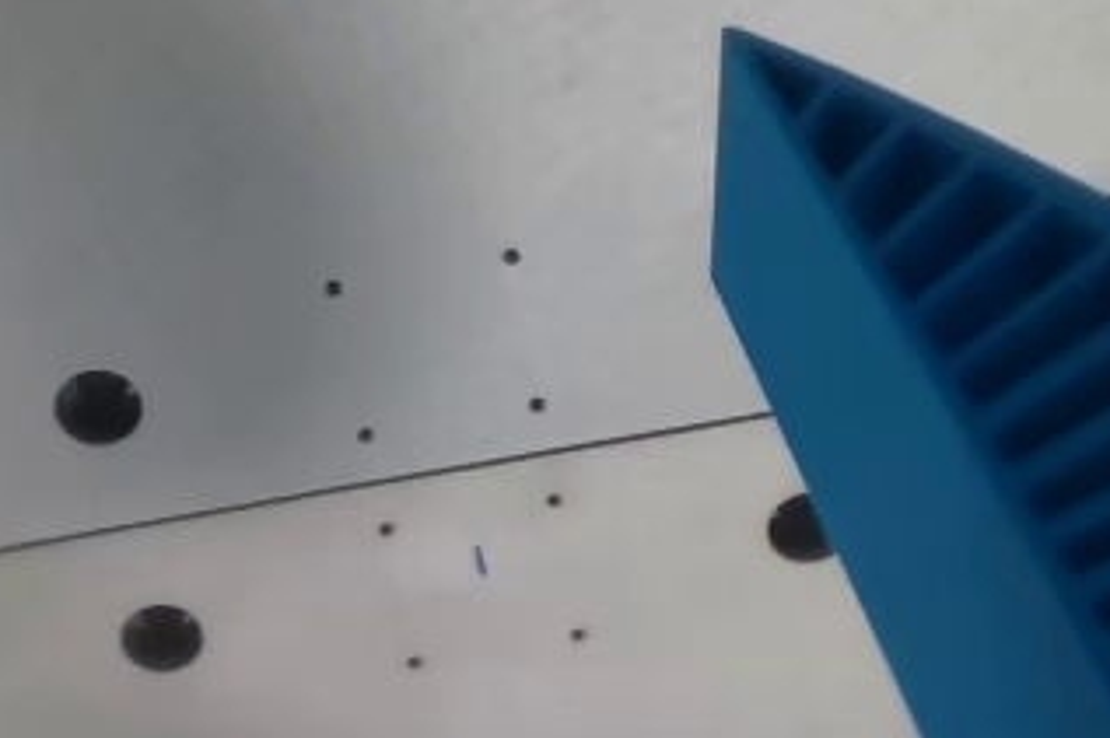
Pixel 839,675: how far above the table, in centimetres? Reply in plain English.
Its height is 0.0cm.
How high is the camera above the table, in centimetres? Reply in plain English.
The camera is at 36.2cm.
